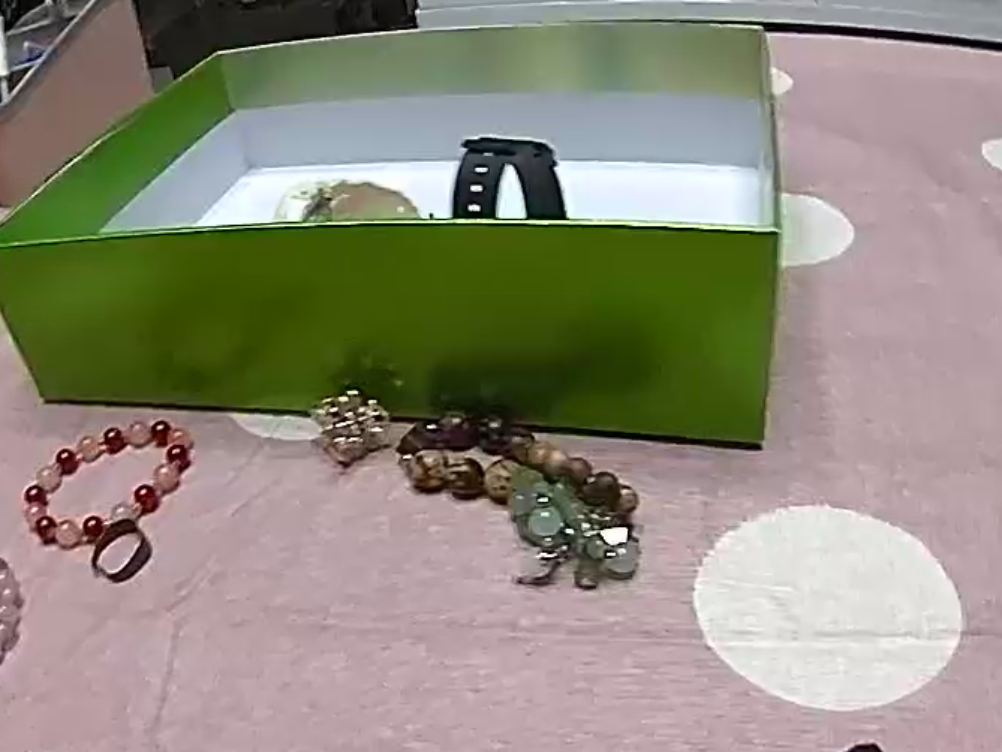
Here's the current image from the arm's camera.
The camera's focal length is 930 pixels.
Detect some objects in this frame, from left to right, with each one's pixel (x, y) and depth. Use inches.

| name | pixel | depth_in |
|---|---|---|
| red bead bracelet | [96, 534] | 11.1 |
| brown bead bracelet | [435, 457] | 10.9 |
| black watch | [484, 164] | 11.8 |

